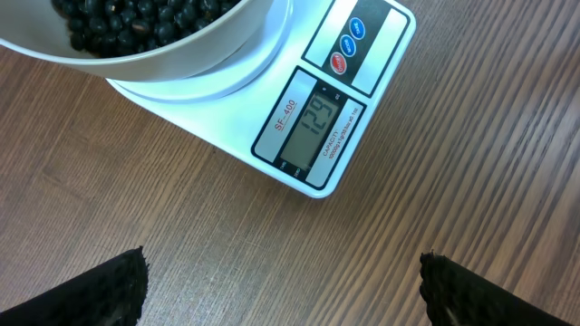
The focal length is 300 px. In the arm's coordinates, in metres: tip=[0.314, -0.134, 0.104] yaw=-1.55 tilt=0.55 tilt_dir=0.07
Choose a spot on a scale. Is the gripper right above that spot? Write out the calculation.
Scale: pixel (281, 104)
Where the gripper would land: (294, 226)
Error right in the image ≈ -0.009 m
Error up in the image ≈ 0.082 m
Image right, in the arm's axes = (cos(yaw), sin(yaw)) = (cos(-1.55), sin(-1.55)) = (0.021, -1.000)
Image up, in the arm's axes = (-sin(yaw), cos(yaw)) = (1.000, 0.021)
Move = error right × image right + error up × image up = -0.009 × (0.021, -1.000) + 0.082 × (1.000, 0.021) = (0.082, 0.011) m
Target = tip + move = (0.314, -0.134) + (0.082, 0.011) = (0.396, -0.123) m
Distance to move = √(0.082² + 0.011²) = 0.083 m
Lined up (within 0.02 m)? 0.083 ≥ 0.02, so no
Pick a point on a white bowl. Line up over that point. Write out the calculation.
White bowl: pixel (34, 33)
Where the gripper would land: (294, 226)
Error right in the image ≈ -0.131 m
Error up in the image ≈ 0.103 m
Image right, in the arm's axes = (cos(yaw), sin(yaw)) = (cos(-1.55), sin(-1.55)) = (0.021, -1.000)
Image up, in the arm's axes = (-sin(yaw), cos(yaw)) = (1.000, 0.021)
Move = error right × image right + error up × image up = -0.131 × (0.021, -1.000) + 0.103 × (1.000, 0.021) = (0.100, 0.133) m
Target = tip + move = (0.314, -0.134) + (0.100, 0.133) = (0.414, -0.001) m
Distance to move = √(0.100² + 0.133²) = 0.166 m
Lined up to begin with (within 0.02 m)? 0.166 ≥ 0.02, so no
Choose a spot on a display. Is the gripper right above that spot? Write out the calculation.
Display: pixel (314, 122)
Where the gripper would land: (294, 226)
Error right in the image ≈ 0.013 m
Error up in the image ≈ 0.072 m
Image right, in the arm's axes = (cos(yaw), sin(yaw)) = (cos(-1.55), sin(-1.55)) = (0.021, -1.000)
Image up, in the arm's axes = (-sin(yaw), cos(yaw)) = (1.000, 0.021)
Move = error right × image right + error up × image up = 0.013 × (0.021, -1.000) + 0.072 × (1.000, 0.021) = (0.072, -0.011) m
Target = tip + move = (0.314, -0.134) + (0.072, -0.011) = (0.386, -0.145) m
Distance to move = √(0.072² + (-0.011)²) = 0.073 m
Lined up (within 0.02 m)? 0.073 ≥ 0.02, so no
